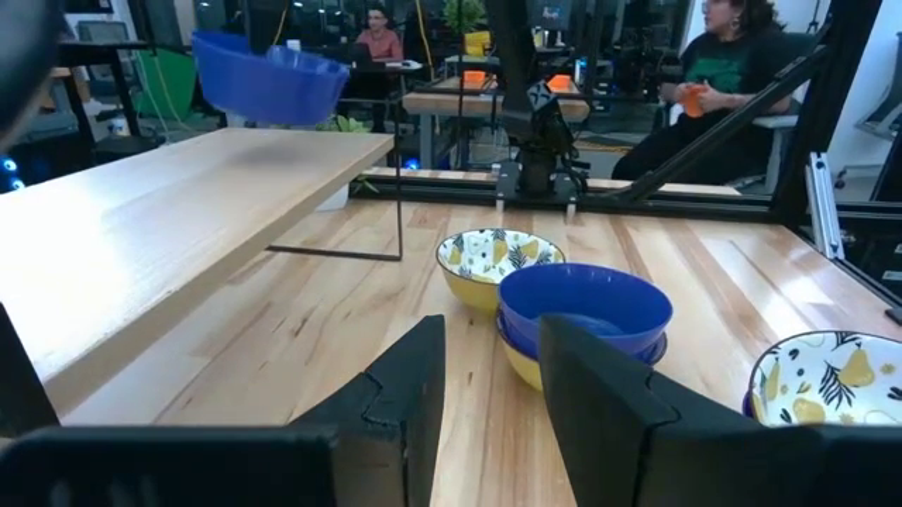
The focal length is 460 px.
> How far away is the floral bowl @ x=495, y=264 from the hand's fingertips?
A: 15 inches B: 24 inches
A
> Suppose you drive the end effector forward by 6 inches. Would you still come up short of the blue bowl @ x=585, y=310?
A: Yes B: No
A
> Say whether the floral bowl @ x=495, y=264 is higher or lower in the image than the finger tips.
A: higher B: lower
A
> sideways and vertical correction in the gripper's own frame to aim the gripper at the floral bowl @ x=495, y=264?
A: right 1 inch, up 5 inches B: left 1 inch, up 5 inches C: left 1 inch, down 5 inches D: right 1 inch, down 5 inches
D
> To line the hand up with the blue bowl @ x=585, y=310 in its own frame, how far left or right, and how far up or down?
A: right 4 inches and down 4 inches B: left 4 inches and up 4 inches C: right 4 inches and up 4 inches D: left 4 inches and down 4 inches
A
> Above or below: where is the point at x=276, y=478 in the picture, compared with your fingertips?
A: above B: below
B
